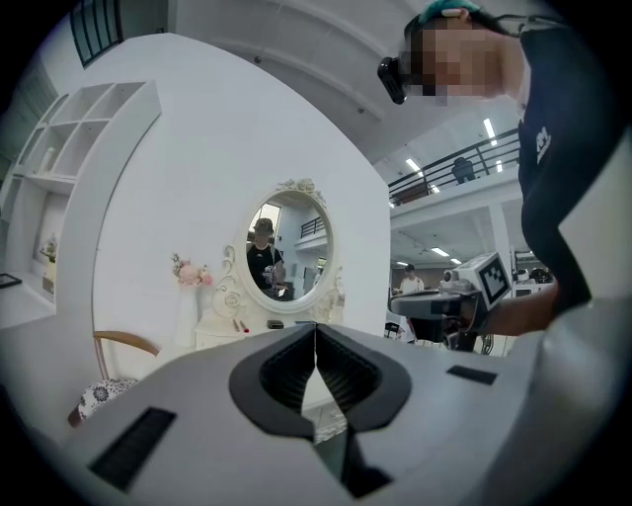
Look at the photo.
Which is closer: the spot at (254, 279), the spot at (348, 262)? the spot at (254, 279)
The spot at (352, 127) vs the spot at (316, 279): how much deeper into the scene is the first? 288 centimeters
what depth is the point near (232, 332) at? 45 centimeters
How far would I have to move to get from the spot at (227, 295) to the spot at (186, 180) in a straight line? 56 centimeters
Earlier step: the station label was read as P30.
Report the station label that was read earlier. P30
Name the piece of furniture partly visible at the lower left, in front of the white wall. It is a chair with a wooden backrest and a patterned seat.
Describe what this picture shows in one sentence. A wide-angle view from a gripper shows a white dressing table with an ornate mirror and a vase of flowers against a white wall, with shelves on the left and a person wearing a head-mounted device on the right.
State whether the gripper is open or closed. The gripper is closed, with its jaw tips touching.
